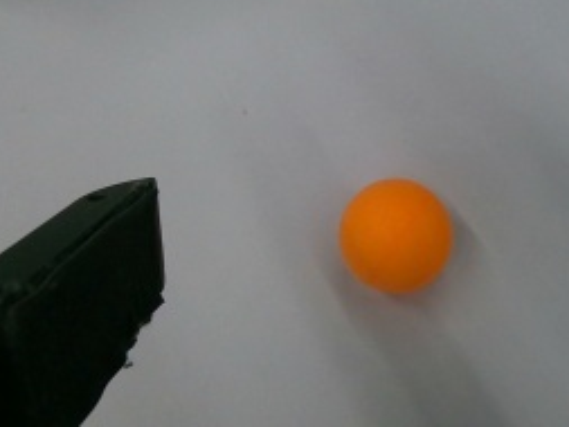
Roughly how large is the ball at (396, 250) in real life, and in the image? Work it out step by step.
Actual size ≈ 3.9 cm
Endpoints: (396, 178), (396, 293)
Size in pixels = 293 − 178 = 115 px
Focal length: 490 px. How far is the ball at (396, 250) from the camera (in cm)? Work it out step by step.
Depth = focal length × actual size ÷ size in pixels = 490 × 3.9 ÷ 115 = 16.6 cm
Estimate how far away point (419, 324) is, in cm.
18.0
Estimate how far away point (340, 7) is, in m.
0.248
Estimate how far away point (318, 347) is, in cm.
17.8
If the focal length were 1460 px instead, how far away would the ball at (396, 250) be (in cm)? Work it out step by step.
Depth = focal length × actual size ÷ size in pixels = 1460 × 3.9 ÷ 115 = 49.5 cm
